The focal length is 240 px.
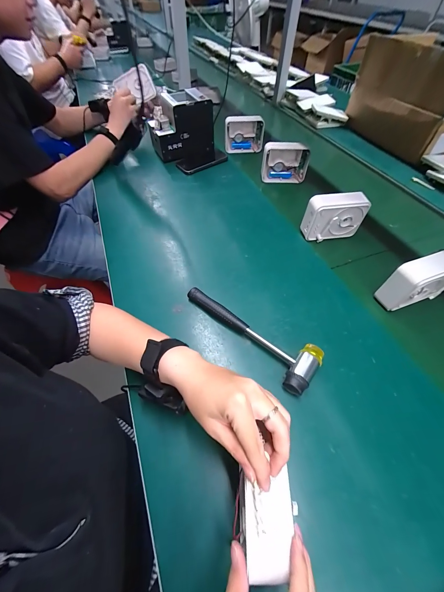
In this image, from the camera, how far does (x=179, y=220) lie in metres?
0.61

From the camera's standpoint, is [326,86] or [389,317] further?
[326,86]

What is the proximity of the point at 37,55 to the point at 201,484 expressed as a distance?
2.02 metres

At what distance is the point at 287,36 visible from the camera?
3.365 ft

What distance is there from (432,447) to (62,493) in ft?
1.41

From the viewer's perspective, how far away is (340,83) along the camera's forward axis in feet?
4.50

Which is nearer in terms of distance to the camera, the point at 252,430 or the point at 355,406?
the point at 252,430

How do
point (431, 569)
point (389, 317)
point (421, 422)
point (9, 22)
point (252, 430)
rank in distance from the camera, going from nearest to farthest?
point (252, 430) < point (431, 569) < point (421, 422) < point (389, 317) < point (9, 22)

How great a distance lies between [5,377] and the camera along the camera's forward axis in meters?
0.19

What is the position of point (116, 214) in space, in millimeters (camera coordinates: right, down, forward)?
(-290, -225, 653)

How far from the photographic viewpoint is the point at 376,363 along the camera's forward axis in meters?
0.38

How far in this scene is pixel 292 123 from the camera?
1100mm

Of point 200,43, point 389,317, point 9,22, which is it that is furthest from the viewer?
point 200,43

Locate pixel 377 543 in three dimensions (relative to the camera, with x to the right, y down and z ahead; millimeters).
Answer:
(174, 276, 264)

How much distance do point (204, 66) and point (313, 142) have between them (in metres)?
1.32

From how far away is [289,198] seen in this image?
2.466 ft

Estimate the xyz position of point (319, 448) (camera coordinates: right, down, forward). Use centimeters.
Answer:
(13.2, 20.6, 32.0)

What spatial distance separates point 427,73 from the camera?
27.45 inches

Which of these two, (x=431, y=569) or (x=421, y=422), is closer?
(x=431, y=569)

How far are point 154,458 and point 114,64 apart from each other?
2267 mm

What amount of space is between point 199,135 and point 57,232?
0.56 m

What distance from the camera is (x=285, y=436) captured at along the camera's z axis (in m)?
0.21

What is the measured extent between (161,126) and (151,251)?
46.7cm
